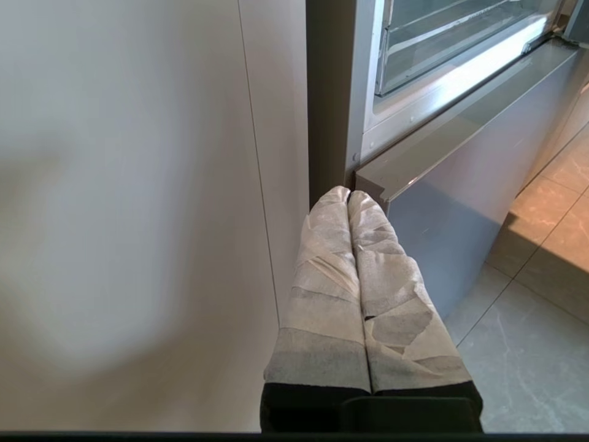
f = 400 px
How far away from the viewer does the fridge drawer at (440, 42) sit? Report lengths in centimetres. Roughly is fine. About 53 centimetres from the camera.
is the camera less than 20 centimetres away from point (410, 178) No.
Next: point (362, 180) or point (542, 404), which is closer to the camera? Point (362, 180) is closer.
